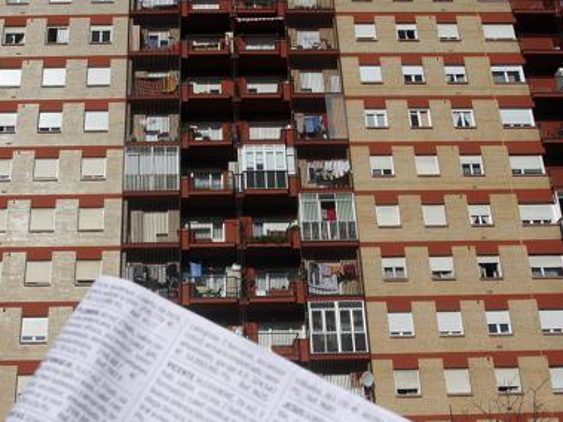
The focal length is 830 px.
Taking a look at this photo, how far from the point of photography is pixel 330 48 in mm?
38255

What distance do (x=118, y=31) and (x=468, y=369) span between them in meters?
21.1

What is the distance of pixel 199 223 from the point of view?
115 ft

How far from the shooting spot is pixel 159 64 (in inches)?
1473

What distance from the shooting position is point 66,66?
3658 cm

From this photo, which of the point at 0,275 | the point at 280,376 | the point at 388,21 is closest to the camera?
the point at 280,376

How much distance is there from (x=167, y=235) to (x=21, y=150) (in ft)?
23.9

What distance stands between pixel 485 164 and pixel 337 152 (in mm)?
6277

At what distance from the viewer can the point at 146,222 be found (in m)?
34.0

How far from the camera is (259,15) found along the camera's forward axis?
38.9 m

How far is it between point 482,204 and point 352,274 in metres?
6.47

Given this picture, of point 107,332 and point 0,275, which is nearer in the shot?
point 107,332

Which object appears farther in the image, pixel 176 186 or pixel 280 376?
pixel 176 186

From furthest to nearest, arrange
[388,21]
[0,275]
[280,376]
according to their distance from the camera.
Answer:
[388,21], [0,275], [280,376]

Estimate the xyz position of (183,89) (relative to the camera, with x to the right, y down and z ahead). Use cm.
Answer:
(-434, -535, 3675)

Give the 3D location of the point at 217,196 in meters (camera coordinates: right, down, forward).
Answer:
(-2.65, -0.59, 34.51)

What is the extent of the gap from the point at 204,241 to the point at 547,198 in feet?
47.5

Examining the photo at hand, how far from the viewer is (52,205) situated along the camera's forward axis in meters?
33.6

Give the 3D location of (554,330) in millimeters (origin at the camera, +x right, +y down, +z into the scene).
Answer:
(10583, 4641, 32889)

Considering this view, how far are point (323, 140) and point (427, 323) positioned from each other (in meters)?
8.92

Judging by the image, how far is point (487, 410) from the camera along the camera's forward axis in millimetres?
31024

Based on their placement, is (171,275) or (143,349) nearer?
(143,349)

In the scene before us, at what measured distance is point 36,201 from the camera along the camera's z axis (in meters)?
33.7
